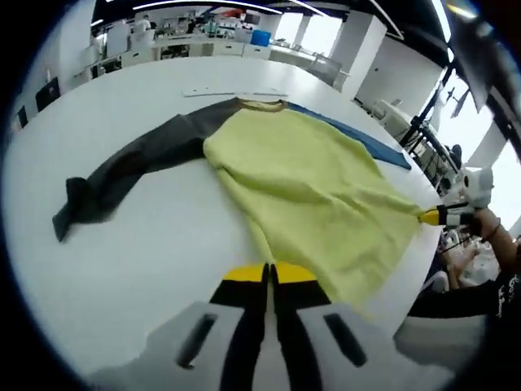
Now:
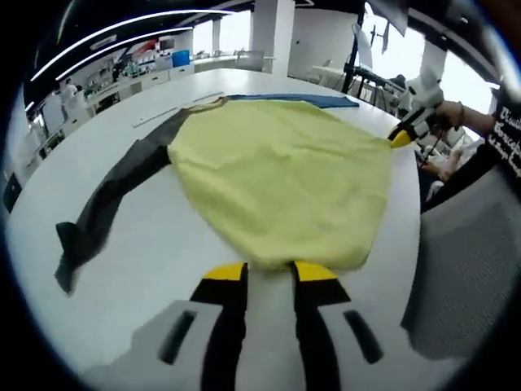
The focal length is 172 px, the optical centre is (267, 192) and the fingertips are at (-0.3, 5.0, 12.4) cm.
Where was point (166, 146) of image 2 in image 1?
[203, 139]
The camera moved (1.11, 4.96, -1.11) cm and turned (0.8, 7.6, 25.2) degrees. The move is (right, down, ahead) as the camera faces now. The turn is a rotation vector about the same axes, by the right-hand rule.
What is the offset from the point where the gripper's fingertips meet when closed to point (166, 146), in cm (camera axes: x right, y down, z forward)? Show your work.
Same point in image 1: (203, 139)
Lens distortion: too large to triangulate
Depth ≈ 22.4 cm
Right of the camera ≈ -15.5 cm
Down from the camera ≈ -7.1 cm
Offset = (right, down, depth) − fingertips = (-15.5, -7.1, 22.4) − (-0.3, 5.0, 12.4) = (-15.2, -12.1, 10.0) cm
If I closed now, would that point be between the fingertips? no
